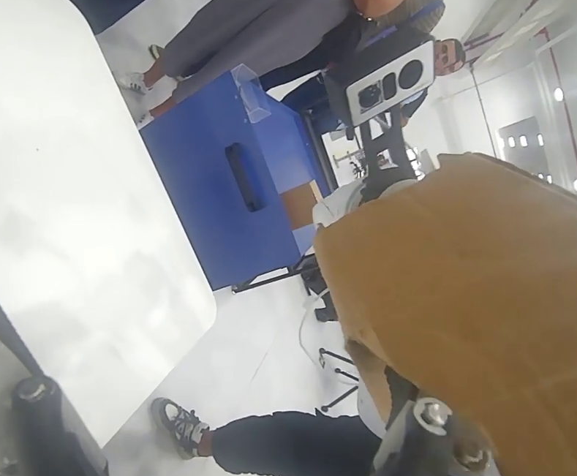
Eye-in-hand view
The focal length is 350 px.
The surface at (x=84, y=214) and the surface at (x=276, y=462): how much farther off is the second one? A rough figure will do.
around 56 cm

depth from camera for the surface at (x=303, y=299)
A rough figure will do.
around 330 cm

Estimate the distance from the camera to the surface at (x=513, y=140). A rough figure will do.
around 636 cm

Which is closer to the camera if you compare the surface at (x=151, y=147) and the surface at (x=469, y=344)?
the surface at (x=469, y=344)

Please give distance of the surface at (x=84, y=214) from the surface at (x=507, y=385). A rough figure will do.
around 47 cm

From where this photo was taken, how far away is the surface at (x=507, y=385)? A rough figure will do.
around 10 cm

